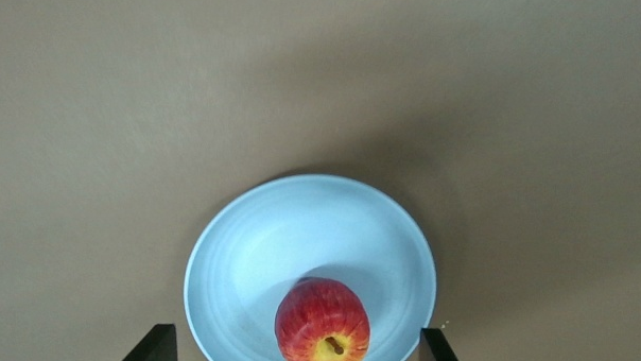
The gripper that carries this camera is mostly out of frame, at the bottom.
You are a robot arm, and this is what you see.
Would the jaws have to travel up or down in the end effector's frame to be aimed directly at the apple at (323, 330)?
down
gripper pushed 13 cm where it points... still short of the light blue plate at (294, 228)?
Yep.
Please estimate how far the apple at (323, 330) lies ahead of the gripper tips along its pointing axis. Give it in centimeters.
12.1
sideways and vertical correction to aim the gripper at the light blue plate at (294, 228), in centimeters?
1.4 to the left; 2.2 up
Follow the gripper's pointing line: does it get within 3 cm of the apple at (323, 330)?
Nope.
